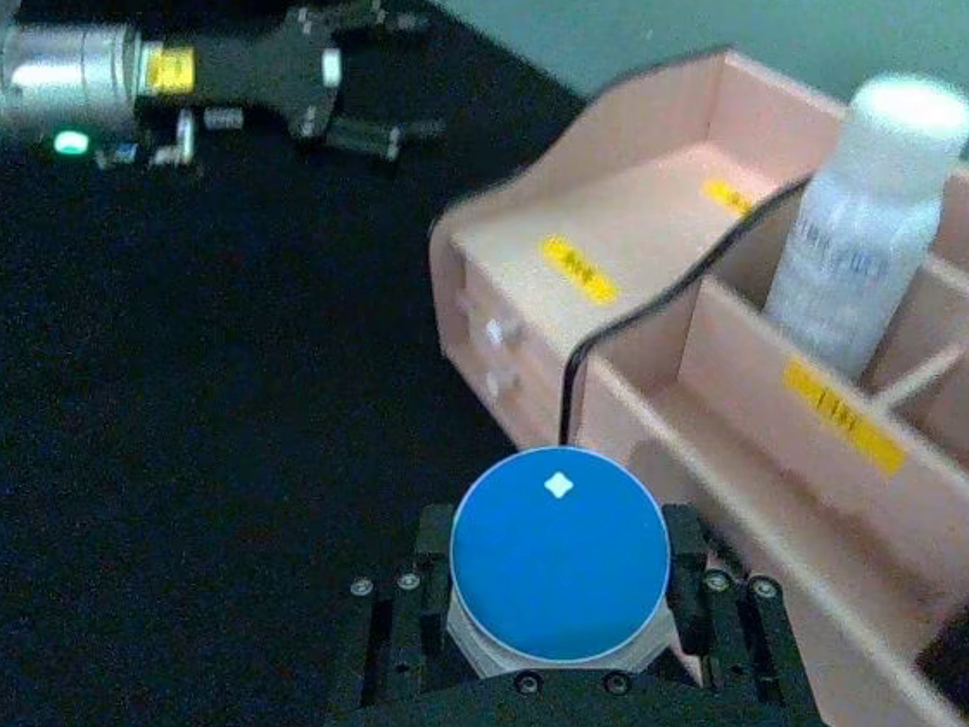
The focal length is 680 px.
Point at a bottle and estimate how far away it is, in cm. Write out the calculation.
Location: (869, 211)
Endpoints: (801, 345), (938, 82)
Apparent span = √((938 − 801)² + (345 − 82)²) = 297 px
True span ≈ 9.8 cm
Distance = focal length × true span / apparent span = 680 × 9.8 / 297 = 22.4 cm
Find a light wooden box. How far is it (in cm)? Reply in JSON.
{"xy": [888, 493], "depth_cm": 23.1}
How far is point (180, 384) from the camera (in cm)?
37.0
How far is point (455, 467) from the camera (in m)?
0.334
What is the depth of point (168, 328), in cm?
40.1
